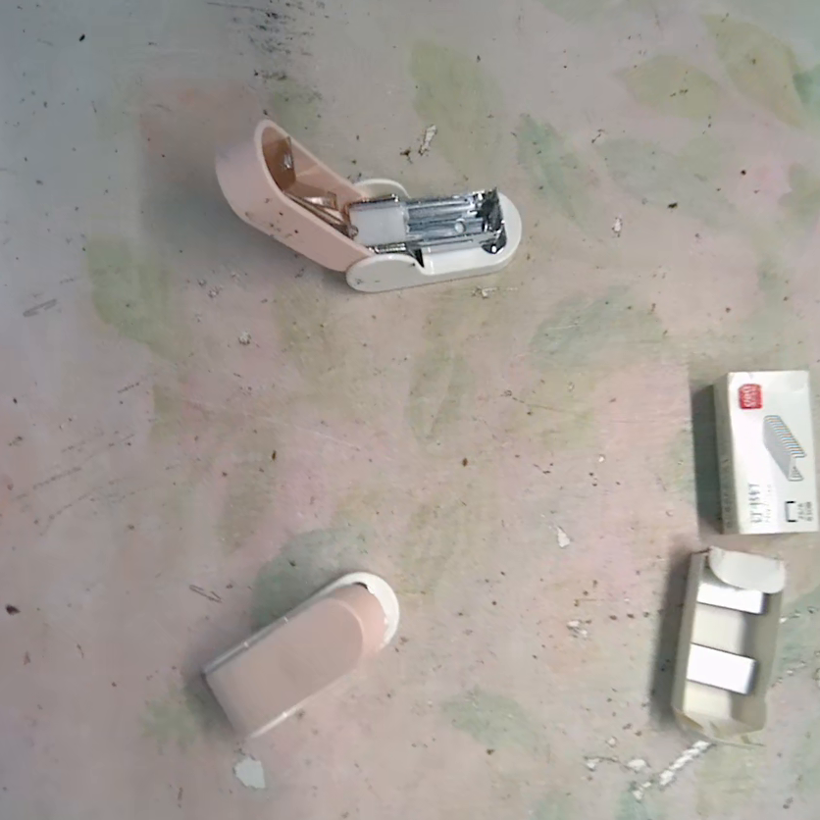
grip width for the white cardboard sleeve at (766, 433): 3.4 centimeters.
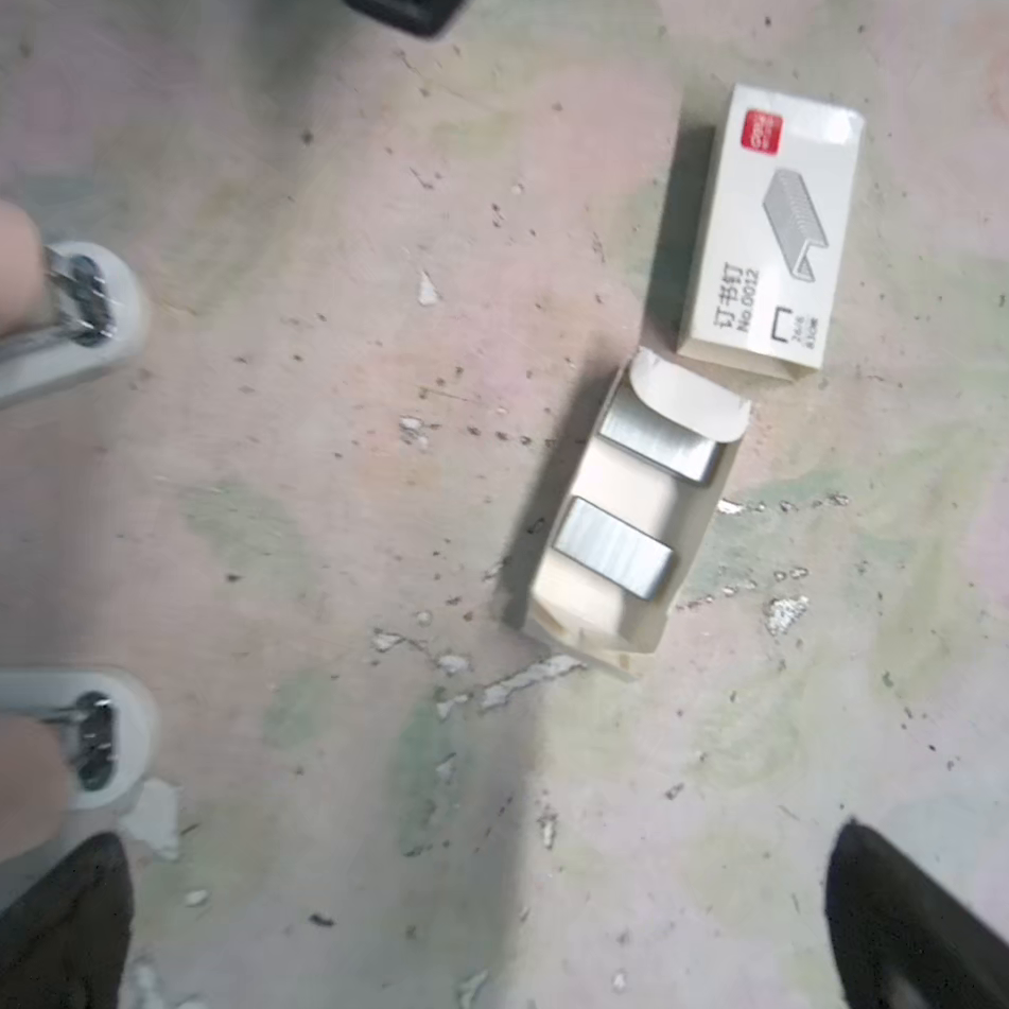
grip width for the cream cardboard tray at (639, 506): 3.1 centimeters.
